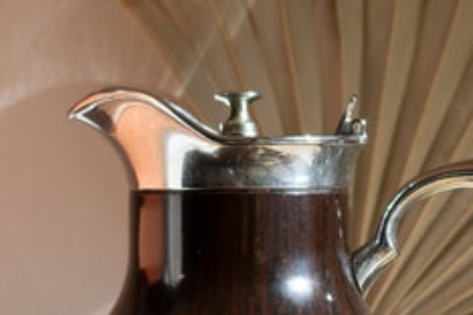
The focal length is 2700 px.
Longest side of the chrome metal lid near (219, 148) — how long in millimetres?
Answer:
close to 89 millimeters
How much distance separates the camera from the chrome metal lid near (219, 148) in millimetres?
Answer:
Somewhere near 841 millimeters.
